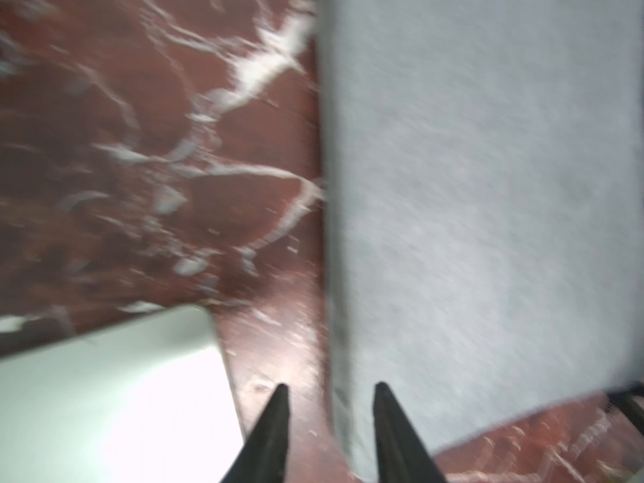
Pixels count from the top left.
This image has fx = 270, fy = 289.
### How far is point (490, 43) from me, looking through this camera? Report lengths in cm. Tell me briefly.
11.8 centimetres or so.

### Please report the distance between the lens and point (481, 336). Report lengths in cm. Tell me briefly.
13.2 centimetres.

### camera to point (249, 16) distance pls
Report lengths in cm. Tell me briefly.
Somewhere near 14.0 centimetres.

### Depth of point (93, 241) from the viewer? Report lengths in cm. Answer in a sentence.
It's 12.6 centimetres away.

